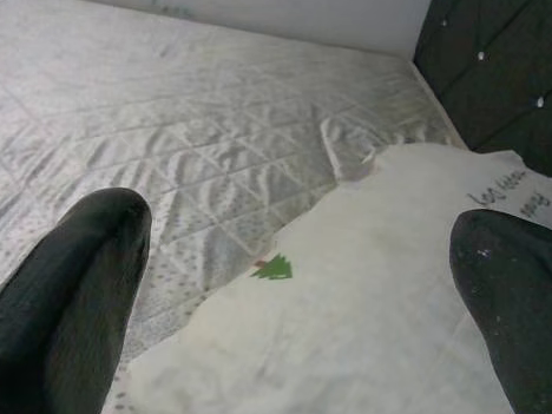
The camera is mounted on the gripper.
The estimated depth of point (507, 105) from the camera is 910 millimetres.
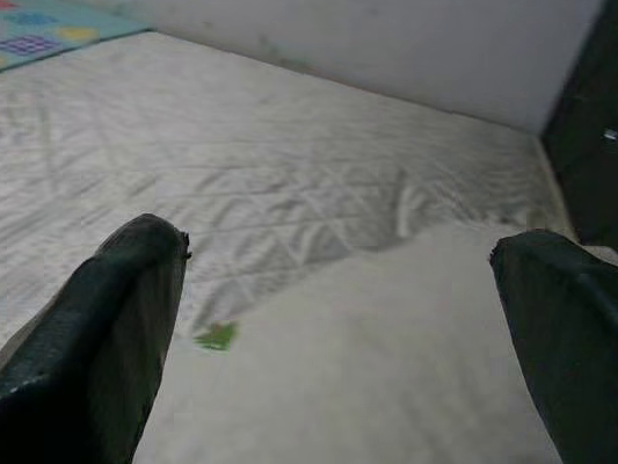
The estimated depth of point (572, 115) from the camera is 1077 millimetres.
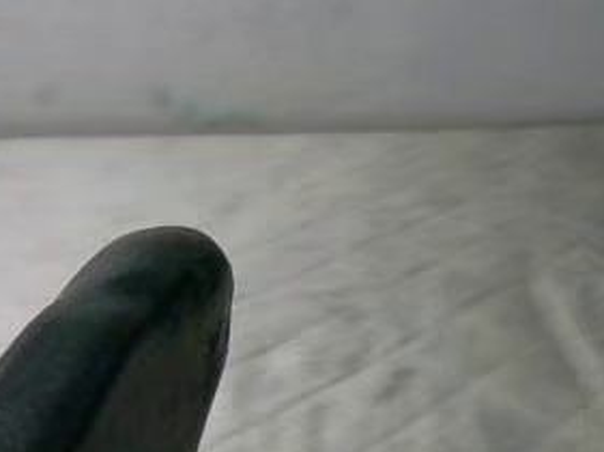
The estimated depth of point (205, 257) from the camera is 97 millimetres.
